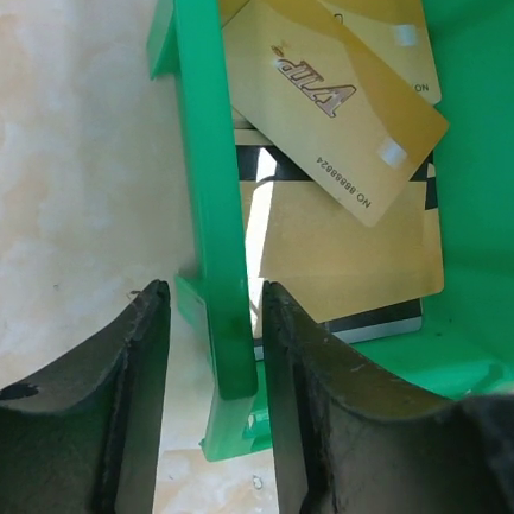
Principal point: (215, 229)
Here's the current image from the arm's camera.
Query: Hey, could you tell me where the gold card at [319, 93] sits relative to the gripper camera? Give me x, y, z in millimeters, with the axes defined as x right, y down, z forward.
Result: (37, -48, 181)
